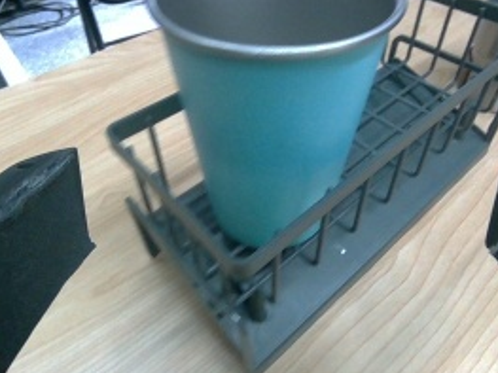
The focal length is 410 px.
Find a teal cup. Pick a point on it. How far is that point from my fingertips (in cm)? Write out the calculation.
Where the fingertips would meet: at (283, 179), depth ≈ 11.4 cm
Teal cup: at (277, 17), depth ≈ 18.2 cm
Forward = object depth − fingertip depth = 18.2 − 11.4 = 6.8 cm
Right of the fingertips ≈ 0.3 cm
Down from the fingertips ≈ -6.7 cm
Straight-line distance = √(forward² + right² + down²) = √(6.8² + 0.3² + (-6.7)²) = 9.6 cm
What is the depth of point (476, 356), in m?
0.202
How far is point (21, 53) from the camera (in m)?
1.595
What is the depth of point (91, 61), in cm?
41.3
